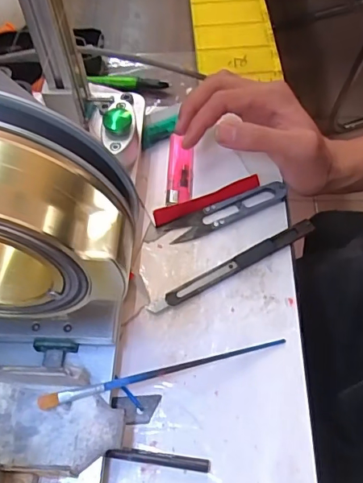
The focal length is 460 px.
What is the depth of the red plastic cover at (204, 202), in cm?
37.2
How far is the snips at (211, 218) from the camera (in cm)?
36.6
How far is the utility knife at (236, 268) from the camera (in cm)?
34.3
